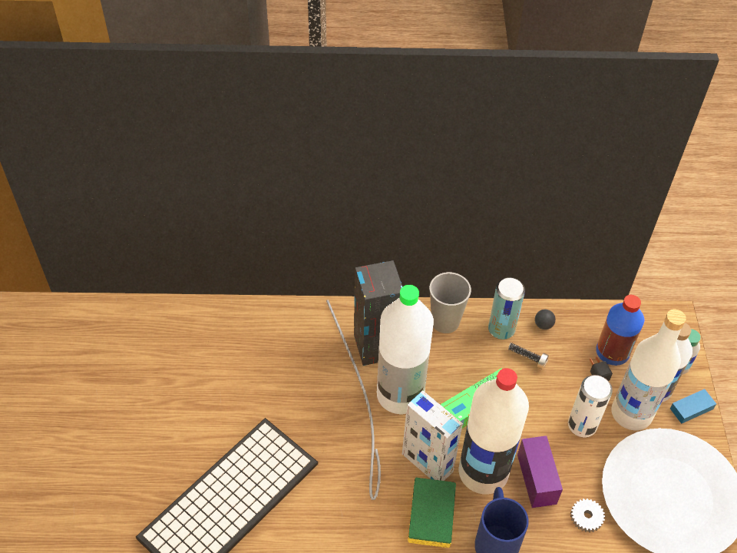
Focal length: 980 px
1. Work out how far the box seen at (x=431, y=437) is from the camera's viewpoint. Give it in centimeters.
160 centimetres
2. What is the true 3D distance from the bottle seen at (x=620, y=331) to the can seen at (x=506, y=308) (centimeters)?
21 centimetres
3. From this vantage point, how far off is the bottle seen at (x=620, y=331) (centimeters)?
177 centimetres
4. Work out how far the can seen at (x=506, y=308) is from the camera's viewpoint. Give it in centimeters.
180 centimetres
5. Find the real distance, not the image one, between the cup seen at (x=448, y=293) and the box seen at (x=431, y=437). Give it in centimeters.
37 centimetres
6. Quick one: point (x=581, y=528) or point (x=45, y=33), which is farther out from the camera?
point (x=45, y=33)
